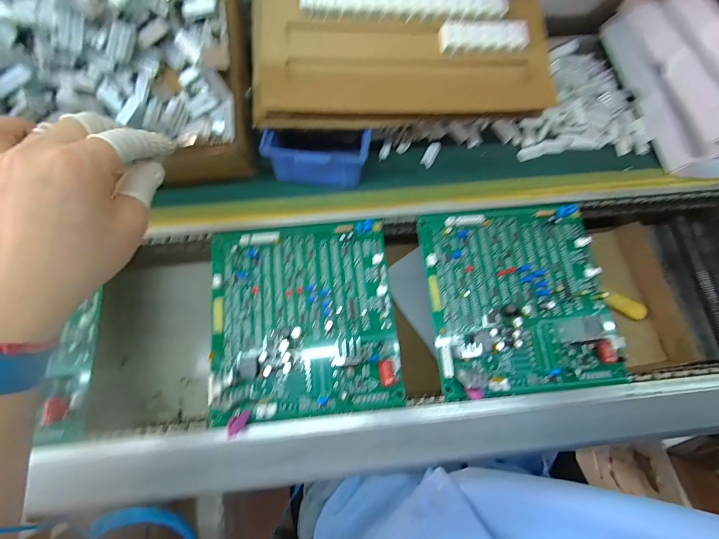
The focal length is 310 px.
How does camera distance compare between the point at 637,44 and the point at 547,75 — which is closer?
the point at 547,75

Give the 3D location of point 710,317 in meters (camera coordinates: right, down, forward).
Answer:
(0.446, 0.061, 0.393)

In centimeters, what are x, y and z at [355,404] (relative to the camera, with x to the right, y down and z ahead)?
(-0.4, 12.5, 28.6)

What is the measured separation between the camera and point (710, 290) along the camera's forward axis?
394 mm

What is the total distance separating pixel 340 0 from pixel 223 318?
1.079ft

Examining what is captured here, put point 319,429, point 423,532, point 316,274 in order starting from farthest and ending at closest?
point 316,274
point 319,429
point 423,532

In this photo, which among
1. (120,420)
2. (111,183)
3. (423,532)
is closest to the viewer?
(111,183)

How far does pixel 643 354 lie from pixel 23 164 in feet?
2.013

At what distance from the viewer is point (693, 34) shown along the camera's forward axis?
32.0cm

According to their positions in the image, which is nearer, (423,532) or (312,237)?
(423,532)

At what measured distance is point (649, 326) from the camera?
0.407 meters

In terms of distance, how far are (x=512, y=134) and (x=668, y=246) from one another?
298 mm

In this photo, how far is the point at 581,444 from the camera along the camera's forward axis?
271mm

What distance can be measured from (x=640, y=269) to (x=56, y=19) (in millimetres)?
719

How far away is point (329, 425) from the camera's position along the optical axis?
279 mm

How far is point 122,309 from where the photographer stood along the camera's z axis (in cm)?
40.2

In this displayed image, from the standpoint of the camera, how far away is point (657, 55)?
331mm

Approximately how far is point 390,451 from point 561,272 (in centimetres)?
24.6

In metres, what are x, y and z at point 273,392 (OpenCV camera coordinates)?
(-0.080, 0.114, 0.287)

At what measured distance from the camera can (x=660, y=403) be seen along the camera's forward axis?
0.918ft

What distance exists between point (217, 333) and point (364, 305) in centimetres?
14.5

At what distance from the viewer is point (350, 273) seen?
0.319m

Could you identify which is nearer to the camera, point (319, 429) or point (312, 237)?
point (319, 429)
